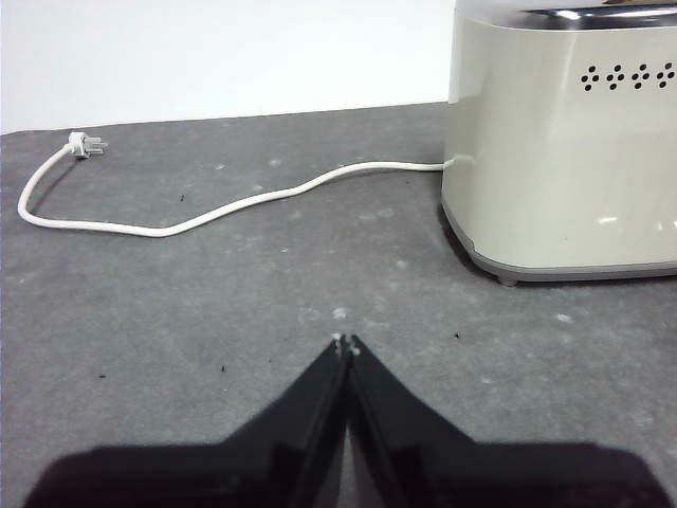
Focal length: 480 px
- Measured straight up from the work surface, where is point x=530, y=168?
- Its height is 94 mm.
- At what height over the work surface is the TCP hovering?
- I'd estimate 118 mm.
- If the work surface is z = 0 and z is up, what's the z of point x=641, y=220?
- Its height is 56 mm.
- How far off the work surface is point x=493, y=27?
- Its height is 169 mm.
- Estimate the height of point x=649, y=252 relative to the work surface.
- It's 31 mm up.
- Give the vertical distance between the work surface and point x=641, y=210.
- Its height is 64 mm.
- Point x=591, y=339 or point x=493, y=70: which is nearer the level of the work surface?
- Point x=591, y=339 is lower.
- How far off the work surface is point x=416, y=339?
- It's 0 mm up.
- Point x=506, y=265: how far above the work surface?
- Its height is 22 mm.
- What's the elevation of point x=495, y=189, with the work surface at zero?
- It's 76 mm up.
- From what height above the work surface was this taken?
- It's 213 mm up.
